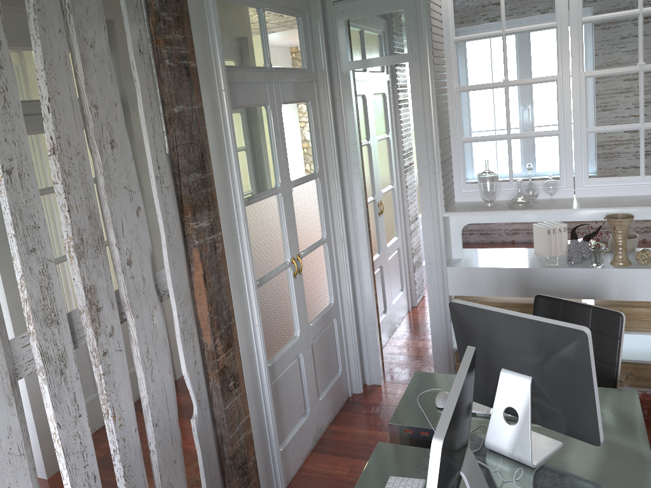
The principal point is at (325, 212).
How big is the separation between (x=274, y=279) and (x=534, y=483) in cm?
159

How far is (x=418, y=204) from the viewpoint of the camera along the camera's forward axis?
5703 millimetres

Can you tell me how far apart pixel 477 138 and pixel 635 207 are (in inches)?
39.7

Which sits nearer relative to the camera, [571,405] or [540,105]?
[571,405]

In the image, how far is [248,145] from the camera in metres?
2.73

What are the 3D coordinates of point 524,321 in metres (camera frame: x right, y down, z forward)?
(0.62, 0.34, 1.76)

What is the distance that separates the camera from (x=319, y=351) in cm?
340

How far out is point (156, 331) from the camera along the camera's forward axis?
81.6 inches

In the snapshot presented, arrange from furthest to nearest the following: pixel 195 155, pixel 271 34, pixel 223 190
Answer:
pixel 271 34, pixel 223 190, pixel 195 155

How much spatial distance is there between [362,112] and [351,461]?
2414 mm

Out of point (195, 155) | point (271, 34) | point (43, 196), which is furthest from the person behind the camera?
point (43, 196)

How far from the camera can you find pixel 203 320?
2315 millimetres

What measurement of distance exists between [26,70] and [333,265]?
2783 mm

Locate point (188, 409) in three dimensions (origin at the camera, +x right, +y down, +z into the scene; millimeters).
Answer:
(-942, 1355, 3870)

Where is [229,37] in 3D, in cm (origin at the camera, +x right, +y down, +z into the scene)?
(-45, -81, 261)

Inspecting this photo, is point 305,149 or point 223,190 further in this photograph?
point 305,149

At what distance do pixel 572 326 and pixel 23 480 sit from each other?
5.31ft

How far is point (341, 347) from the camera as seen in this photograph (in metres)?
3.69

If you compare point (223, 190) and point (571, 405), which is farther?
point (223, 190)

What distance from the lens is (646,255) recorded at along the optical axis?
314cm

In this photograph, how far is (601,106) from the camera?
333cm

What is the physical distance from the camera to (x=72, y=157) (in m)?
1.74

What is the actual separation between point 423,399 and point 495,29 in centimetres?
232
